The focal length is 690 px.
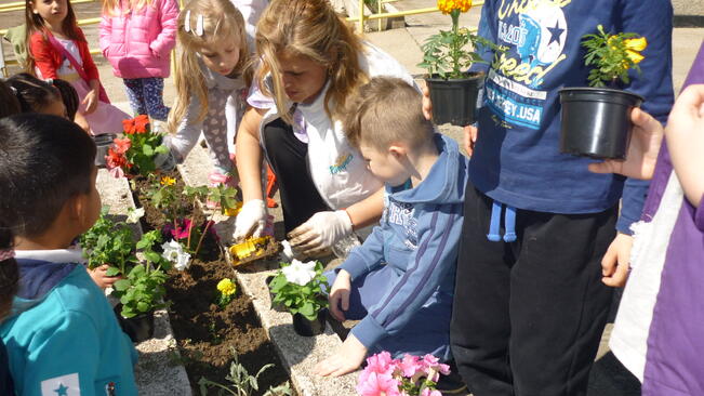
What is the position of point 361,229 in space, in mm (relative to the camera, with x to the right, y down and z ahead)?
(44, 145, 3154)

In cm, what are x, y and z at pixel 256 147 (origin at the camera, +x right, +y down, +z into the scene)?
(-44, -23, 323)

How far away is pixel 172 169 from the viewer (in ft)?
12.9

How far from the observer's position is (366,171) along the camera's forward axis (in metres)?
2.95

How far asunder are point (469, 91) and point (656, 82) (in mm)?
460

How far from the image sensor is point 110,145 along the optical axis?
3658mm

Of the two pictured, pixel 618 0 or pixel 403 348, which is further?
pixel 403 348

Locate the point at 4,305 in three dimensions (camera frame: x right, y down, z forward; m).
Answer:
(-0.81, 0.25, 1.63)

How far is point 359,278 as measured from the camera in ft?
8.86

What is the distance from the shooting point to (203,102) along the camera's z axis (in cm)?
346

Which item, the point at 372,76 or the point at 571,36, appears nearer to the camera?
the point at 571,36

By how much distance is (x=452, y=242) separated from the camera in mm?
2283

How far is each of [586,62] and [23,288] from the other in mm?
1452

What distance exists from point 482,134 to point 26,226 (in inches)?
49.0

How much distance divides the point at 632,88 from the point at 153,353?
176 cm

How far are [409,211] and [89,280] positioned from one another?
1.07 meters

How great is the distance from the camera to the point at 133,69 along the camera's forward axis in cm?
462

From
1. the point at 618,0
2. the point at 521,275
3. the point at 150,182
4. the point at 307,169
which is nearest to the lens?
the point at 618,0

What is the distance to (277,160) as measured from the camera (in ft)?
10.3

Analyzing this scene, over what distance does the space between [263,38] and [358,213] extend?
0.77m

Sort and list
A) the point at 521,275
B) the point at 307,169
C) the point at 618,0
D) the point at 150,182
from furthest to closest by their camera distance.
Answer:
the point at 150,182 → the point at 307,169 → the point at 521,275 → the point at 618,0

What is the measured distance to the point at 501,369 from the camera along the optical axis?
2291 mm

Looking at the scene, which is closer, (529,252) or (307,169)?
(529,252)
